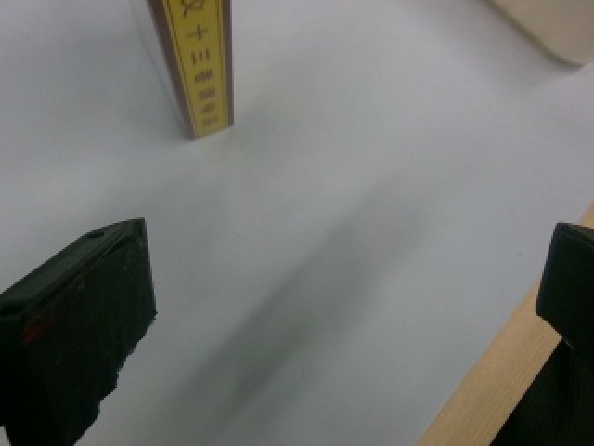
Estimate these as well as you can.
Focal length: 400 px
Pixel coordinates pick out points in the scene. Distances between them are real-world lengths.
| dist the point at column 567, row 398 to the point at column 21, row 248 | 10.5 in. |
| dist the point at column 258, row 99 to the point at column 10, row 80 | 4.5 in. |
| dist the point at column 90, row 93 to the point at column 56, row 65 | 0.8 in. |
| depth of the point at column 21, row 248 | 6.8 in. |
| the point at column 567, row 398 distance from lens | 7.8 in. |
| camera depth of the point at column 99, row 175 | 7.2 in. |
